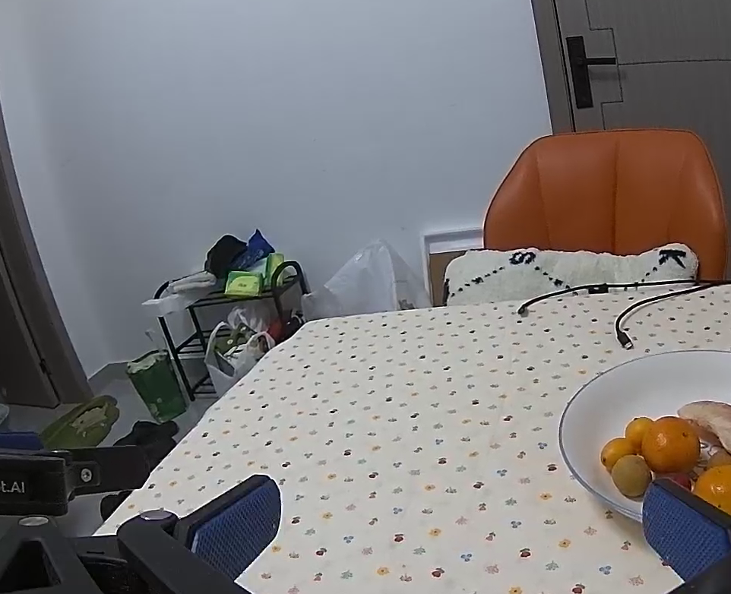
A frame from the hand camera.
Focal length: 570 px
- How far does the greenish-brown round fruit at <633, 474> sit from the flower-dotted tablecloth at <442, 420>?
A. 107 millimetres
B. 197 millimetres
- B. 197 millimetres
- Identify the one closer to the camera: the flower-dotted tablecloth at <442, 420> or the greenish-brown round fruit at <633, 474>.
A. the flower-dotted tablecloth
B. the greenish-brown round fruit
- B. the greenish-brown round fruit
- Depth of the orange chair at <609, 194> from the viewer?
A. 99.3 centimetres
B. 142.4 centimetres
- A. 99.3 centimetres
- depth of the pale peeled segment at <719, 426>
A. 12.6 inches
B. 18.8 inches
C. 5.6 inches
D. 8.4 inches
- A. 12.6 inches
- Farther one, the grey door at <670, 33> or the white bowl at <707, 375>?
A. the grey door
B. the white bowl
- A. the grey door
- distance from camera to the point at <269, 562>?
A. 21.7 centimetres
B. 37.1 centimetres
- B. 37.1 centimetres
